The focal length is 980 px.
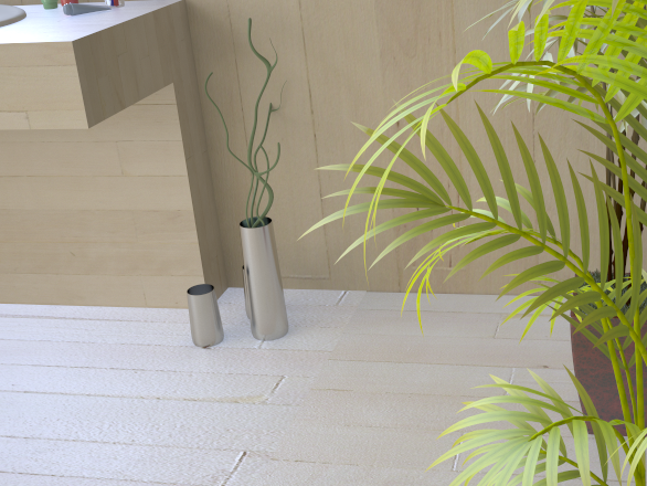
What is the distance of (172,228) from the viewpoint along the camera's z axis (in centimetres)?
251

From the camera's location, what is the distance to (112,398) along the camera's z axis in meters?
2.20

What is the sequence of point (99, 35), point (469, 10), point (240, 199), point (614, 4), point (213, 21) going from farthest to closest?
point (240, 199) → point (213, 21) → point (469, 10) → point (99, 35) → point (614, 4)

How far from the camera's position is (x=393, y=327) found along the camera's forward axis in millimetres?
2366

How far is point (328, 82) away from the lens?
238 cm

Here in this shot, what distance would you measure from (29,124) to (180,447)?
2.36 feet

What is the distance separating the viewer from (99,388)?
2.25 meters

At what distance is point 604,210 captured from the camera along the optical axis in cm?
108

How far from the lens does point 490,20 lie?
2.21 metres

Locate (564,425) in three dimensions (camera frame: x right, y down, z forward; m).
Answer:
(0.47, 0.36, 1.89)

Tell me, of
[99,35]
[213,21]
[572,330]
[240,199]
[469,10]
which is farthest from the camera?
[240,199]

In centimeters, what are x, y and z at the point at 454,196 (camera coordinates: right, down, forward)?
(32, -12, 240)

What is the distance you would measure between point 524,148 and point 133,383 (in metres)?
1.41

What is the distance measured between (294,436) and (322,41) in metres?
0.95

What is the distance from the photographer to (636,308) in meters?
1.09

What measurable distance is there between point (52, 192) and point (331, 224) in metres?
0.72

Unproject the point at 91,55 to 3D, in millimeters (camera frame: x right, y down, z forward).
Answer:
(-464, -377, 2009)

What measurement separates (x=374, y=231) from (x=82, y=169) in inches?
65.5

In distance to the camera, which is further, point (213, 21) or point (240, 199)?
point (240, 199)

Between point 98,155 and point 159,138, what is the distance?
0.18m

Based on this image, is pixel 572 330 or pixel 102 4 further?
pixel 102 4

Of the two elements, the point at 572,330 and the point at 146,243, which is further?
the point at 146,243

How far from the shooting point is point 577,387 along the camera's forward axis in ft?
4.27
